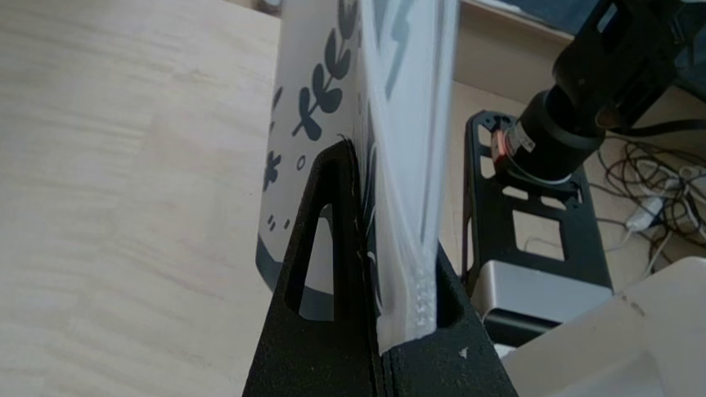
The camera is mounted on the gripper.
Operator: How far does the spot at pixel 155,269 sit from the spot at pixel 542,238 (millimetres)?
Robot: approx. 440mm
Operator: Tell me how far into the scene the spot at pixel 631,266 sits, measured from the camera. Report lengths in millimetres.
Robot: approx. 1504mm
Operator: I need the actual distance from the spot at pixel 631,266 to the spot at pixel 471,23, not the on-screen one. Report lengths in millimetres.
Robot: approx. 781mm
Operator: Tell me how far into the scene the spot at pixel 586,327 sits, measured from the camera. Report lengths in millimetres.
Robot: approx. 348mm
Operator: How much farther into the scene does the spot at pixel 471,23 lie than the spot at pixel 542,238 (millimetres)?
Robot: approx. 847mm
Operator: Which sits further from the lens, the spot at pixel 71,75 or the spot at pixel 155,269?
Robot: the spot at pixel 71,75
Operator: What is the direct line distance between the spot at pixel 29,36 and the spot at pixel 71,75 (millimetres)?
Robot: approx. 38mm
